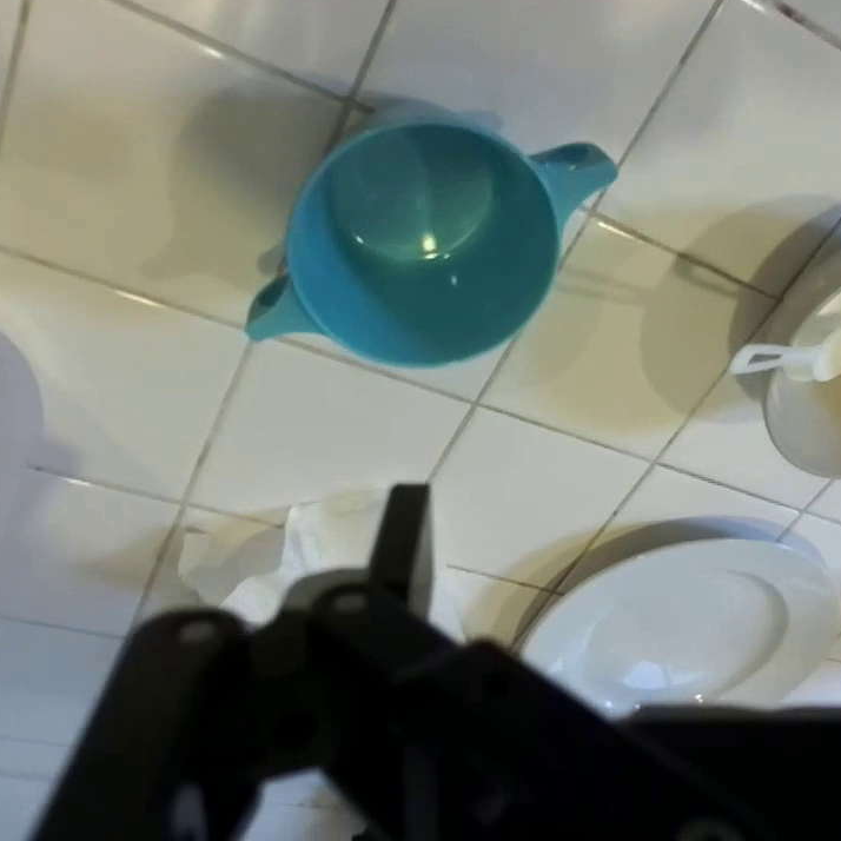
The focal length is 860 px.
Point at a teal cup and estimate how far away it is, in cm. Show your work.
Pixel: (424, 232)
Endpoints: (405, 365), (459, 119)
Apparent span = sqrt((459 - 405)^2 + (365 - 119)^2) = 252 px
Actual span ≈ 9.7 cm
Depth = focal length * actual span / apparent span = 860 * 9.7 / 252 = 33.1 cm
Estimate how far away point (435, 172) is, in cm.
34.5
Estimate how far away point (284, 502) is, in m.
0.449
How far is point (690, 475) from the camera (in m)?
0.485
